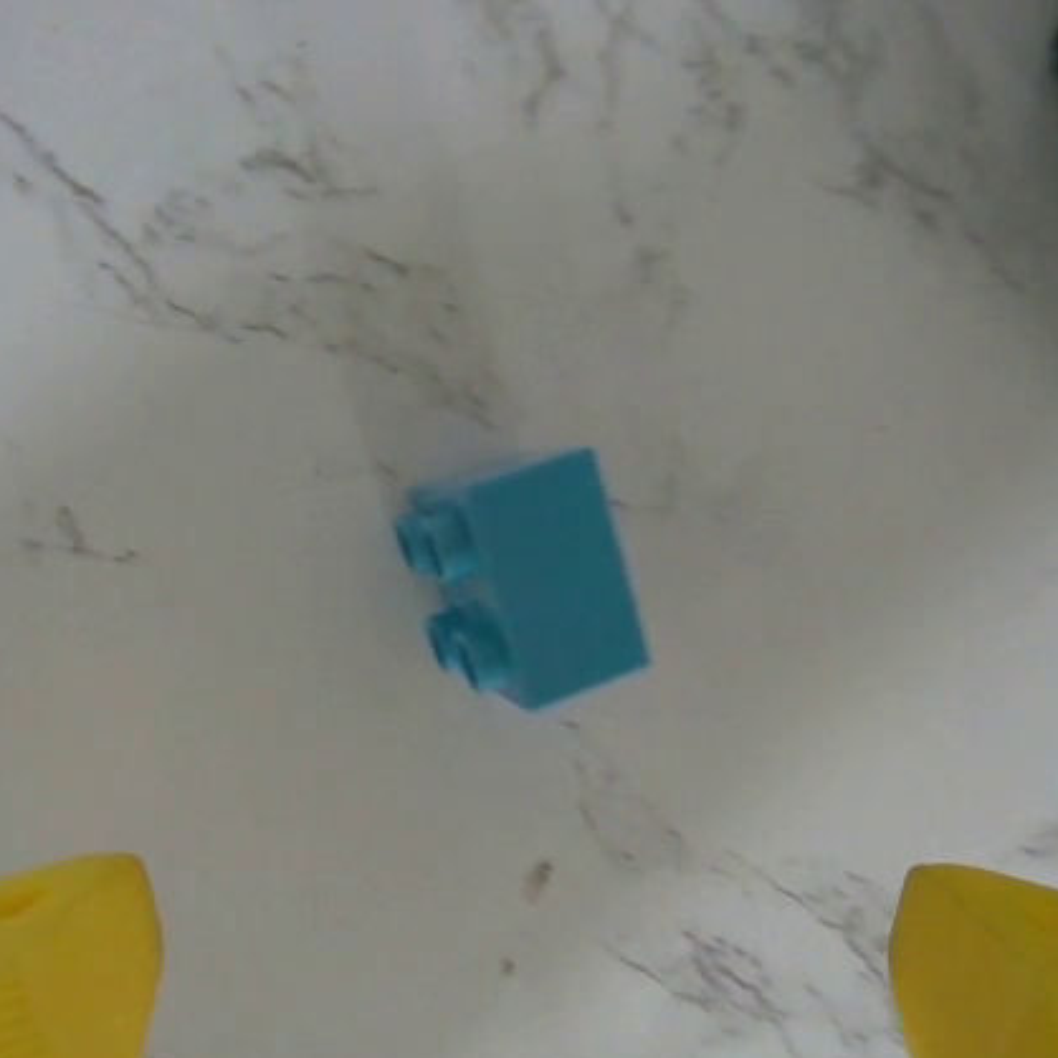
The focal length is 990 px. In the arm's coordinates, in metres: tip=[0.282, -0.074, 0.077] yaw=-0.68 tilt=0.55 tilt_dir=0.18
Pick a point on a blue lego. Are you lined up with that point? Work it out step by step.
Blue lego: pixel (525, 578)
Where the gripper would land: (368, 745)
Gap right in the picture ~ 0.014 m
Gap up in the picture ~ 0.029 m
Picture right, in the arm's axes = (cos(yaw), sin(yaw)) = (cos(-0.68), sin(-0.68)) = (0.778, -0.629)
Picture up, in the arm's axes = (-sin(yaw), cos(yaw)) = (0.629, 0.778)
Move = gap right * picture right + gap up * picture up = 0.014 * (0.778, -0.629) + 0.029 * (0.629, 0.778) = (0.029, 0.014) m
Goal = tip + move = (0.282, -0.074) + (0.029, 0.014) = (0.311, -0.060) m
Distance to move = sqrt(0.029**2 + 0.014**2) = 0.032 m
Lined up (within 0.02 m)? 0.032 >= 0.02, so no
